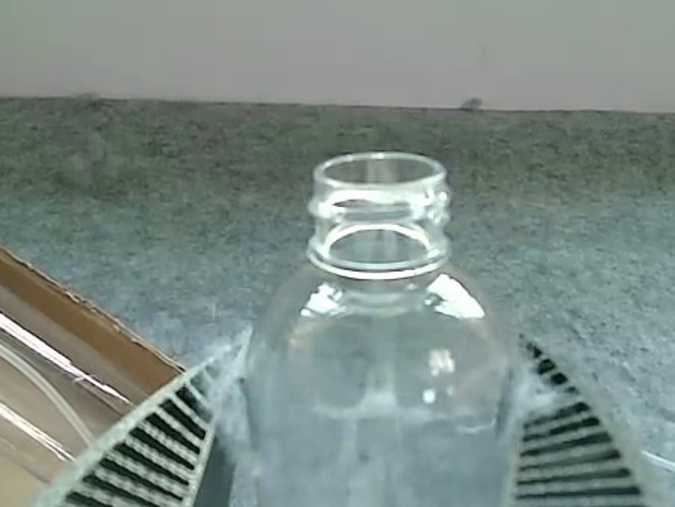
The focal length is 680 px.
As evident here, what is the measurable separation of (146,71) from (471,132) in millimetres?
217

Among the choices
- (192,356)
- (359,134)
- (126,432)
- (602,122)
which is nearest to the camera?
(126,432)

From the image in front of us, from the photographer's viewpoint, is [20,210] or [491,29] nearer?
[20,210]

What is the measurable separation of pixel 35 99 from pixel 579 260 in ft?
1.102

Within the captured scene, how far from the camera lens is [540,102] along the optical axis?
50.5cm

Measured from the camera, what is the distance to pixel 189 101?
0.443 meters

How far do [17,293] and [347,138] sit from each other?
24.1 centimetres

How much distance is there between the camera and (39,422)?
0.679 feet

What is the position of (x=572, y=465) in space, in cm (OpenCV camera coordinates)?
(3.2, 2.9, 9.5)

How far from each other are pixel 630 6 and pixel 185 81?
0.300 meters

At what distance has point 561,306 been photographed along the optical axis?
0.334 m

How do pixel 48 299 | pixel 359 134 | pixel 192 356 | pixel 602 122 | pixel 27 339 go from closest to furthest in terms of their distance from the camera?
1. pixel 27 339
2. pixel 48 299
3. pixel 192 356
4. pixel 359 134
5. pixel 602 122

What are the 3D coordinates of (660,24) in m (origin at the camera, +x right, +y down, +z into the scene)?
(0.220, -0.156, 0.484)

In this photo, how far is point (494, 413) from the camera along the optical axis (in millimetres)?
108

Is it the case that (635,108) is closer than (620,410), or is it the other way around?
(620,410)

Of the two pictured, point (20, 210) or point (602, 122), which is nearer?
point (20, 210)

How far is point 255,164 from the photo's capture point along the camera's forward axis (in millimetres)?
394

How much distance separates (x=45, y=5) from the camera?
0.390 m

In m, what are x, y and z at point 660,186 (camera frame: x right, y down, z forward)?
(0.200, -0.041, 0.438)

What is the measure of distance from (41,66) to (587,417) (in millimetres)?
406

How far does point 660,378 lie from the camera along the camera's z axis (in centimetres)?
30.4

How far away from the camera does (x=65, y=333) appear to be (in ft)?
0.746

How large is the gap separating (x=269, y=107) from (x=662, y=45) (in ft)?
0.915
